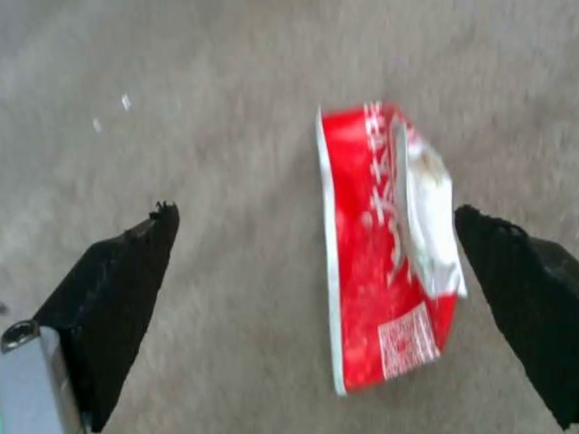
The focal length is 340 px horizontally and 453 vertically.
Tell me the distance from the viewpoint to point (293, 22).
33.7 cm
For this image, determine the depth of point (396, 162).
24.7 cm
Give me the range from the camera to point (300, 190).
28.6 cm
